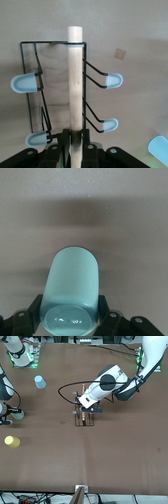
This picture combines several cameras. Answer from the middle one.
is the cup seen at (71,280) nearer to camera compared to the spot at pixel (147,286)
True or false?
True.
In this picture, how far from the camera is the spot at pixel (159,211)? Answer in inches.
~6.3 inches.
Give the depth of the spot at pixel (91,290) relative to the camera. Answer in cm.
~13.4 centimeters.
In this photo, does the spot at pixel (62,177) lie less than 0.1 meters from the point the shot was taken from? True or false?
False.
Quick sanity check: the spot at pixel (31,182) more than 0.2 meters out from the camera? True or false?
False.
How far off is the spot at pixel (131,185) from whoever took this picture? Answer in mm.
~150 millimeters.
